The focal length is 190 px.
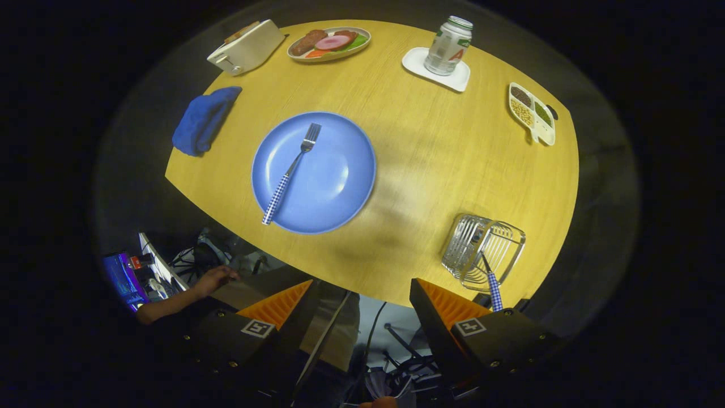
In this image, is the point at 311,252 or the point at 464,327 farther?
the point at 311,252

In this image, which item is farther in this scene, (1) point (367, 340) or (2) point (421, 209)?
(1) point (367, 340)

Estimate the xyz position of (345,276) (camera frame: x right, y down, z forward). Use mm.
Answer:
(-37, 132, 310)

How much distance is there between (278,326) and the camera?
0.072 metres

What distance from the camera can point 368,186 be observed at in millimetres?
261

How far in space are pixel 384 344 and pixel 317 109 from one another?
66.42 inches

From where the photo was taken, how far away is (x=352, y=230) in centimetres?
29.9

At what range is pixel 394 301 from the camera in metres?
0.313

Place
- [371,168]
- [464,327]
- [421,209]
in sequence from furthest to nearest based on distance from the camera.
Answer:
[421,209] → [371,168] → [464,327]

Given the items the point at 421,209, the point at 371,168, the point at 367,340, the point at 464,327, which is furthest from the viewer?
the point at 367,340

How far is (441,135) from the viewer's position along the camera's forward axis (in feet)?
0.892

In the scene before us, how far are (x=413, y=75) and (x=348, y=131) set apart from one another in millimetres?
200

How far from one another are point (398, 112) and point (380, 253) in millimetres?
277

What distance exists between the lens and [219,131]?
29.1 centimetres

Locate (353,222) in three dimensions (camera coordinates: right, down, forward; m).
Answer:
(-0.022, 0.020, 0.297)

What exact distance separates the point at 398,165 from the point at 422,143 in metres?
0.060

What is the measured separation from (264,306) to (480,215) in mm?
331

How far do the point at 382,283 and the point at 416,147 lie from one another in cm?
27.4

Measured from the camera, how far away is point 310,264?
0.311 metres

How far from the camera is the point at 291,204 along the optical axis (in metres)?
0.285

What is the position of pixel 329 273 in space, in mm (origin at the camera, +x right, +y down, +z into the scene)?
(-67, 127, 311)

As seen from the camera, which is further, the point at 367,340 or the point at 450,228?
the point at 367,340

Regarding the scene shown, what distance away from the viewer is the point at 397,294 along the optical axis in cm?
31.0
